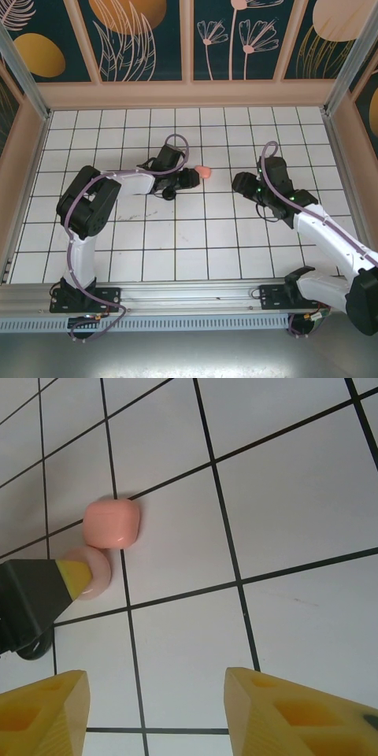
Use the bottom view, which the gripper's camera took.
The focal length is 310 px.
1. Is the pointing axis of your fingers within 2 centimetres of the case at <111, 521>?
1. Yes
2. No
2
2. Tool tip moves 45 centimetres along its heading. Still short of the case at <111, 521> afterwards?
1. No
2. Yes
1
